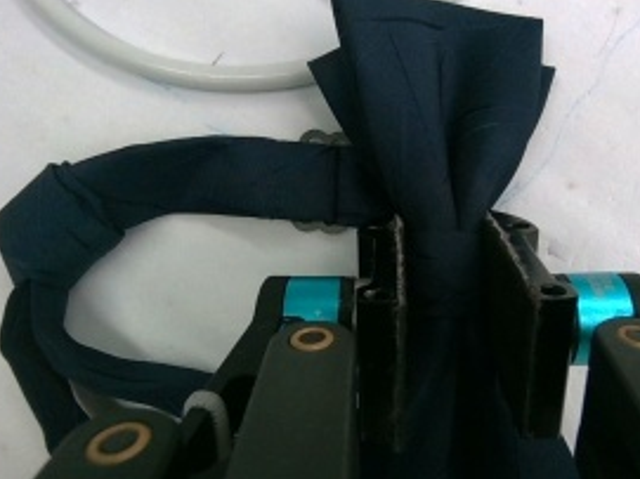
Operator: Along the viewing direction, how far away is point column 270, row 88? (in millimeters) Roughly is fine. Reply in plain English.
Robot: 122 mm from the camera.
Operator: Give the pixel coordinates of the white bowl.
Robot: I'd need a view that shows the white bowl, and this one doesn't.
Operator: Locate the neck strap and estimate the distance from the camera (millimeters).
Robot: column 159, row 178, 116 mm
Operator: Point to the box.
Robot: No box in view, so I can't say.
